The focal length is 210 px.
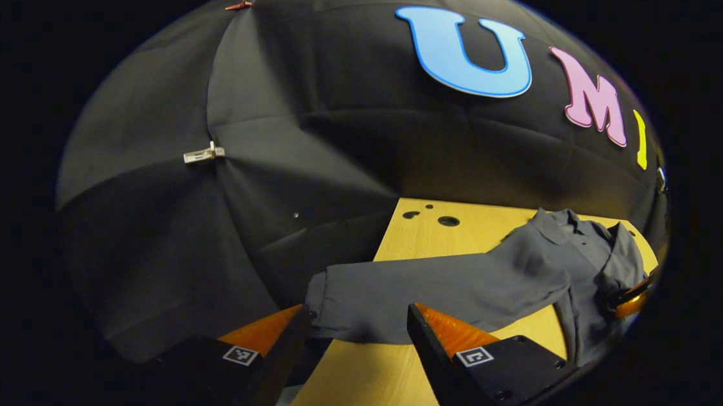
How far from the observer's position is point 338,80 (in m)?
0.421

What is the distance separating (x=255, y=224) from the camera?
1.570 ft

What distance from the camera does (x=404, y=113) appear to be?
1.425 ft

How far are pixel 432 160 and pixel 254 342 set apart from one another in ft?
1.725

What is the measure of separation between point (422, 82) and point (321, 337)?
21.87 inches

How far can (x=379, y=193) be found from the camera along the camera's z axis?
1.928 ft

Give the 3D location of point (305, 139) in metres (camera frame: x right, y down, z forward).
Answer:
(-0.145, -0.192, 0.506)

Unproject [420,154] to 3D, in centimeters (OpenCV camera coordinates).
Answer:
(14.8, -14.0, 49.3)

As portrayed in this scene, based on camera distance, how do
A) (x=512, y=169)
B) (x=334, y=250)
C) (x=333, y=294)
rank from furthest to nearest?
(x=334, y=250)
(x=512, y=169)
(x=333, y=294)

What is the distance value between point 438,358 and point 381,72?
53.6 cm

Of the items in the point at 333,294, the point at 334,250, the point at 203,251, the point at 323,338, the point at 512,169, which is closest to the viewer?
the point at 323,338

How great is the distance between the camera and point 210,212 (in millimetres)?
385

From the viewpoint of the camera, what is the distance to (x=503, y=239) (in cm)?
35.9

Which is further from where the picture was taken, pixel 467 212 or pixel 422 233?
pixel 467 212

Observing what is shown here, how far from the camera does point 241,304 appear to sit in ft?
1.393

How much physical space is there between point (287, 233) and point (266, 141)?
282mm

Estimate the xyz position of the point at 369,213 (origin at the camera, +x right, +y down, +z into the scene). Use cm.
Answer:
(2.3, 3.4, 59.8)

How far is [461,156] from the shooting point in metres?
0.460

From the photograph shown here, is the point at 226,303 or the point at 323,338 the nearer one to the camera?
the point at 323,338

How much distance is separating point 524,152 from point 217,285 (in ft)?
2.800

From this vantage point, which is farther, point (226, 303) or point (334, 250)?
point (334, 250)

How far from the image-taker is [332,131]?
1.645 ft

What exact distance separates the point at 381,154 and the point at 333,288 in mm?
391
